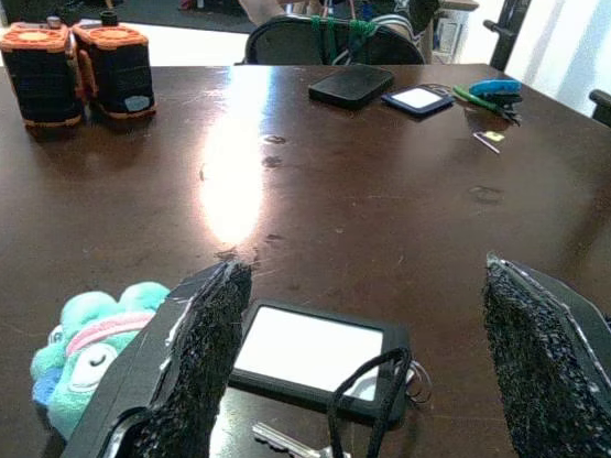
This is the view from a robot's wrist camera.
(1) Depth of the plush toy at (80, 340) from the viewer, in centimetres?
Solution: 22.1 cm
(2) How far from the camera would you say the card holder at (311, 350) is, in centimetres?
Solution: 27.0 cm
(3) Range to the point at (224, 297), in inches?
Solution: 3.8 in
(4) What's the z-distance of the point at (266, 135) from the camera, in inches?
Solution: 20.0 in
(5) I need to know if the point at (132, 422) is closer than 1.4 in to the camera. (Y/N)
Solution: N
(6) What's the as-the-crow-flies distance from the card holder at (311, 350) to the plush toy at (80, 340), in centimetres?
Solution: 12.4 cm
